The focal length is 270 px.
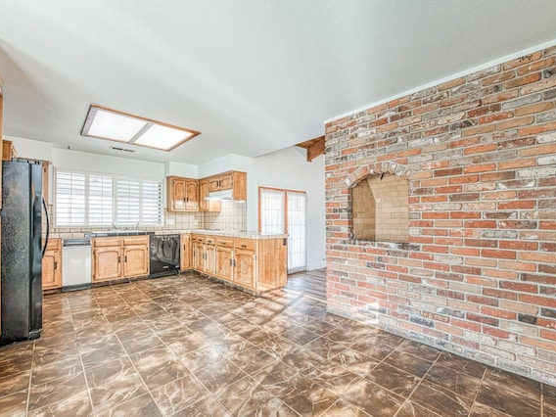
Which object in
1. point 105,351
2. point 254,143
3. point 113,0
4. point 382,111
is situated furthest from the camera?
point 254,143

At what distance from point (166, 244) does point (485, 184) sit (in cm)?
518

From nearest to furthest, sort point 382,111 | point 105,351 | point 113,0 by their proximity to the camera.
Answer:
point 113,0 < point 105,351 < point 382,111

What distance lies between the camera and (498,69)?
86.2 inches

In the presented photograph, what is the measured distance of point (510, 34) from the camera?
1.89 meters

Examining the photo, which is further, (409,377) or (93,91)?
(93,91)

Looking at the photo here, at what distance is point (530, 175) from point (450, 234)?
710 mm

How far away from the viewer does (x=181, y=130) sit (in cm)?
384

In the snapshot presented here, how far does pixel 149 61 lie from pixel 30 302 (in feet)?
8.39

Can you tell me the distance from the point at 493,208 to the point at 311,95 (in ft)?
6.40

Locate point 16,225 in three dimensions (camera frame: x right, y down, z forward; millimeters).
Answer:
(-2509, 163, 2583)

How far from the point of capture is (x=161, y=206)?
6012mm

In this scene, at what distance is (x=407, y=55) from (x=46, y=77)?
3.15 m

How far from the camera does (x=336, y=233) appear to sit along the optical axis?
331 cm

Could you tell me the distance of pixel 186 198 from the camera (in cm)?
604

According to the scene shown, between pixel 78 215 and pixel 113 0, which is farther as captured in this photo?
pixel 78 215

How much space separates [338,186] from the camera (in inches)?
130

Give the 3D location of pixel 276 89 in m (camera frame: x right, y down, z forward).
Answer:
(-0.01, -1.19, 2.67)

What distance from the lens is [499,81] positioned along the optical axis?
218 cm

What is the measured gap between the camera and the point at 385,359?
2.24 metres

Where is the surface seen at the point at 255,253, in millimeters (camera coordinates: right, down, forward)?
(-339, 685, 4128)

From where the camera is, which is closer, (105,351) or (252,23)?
(252,23)

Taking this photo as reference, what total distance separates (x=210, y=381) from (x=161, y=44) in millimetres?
2498
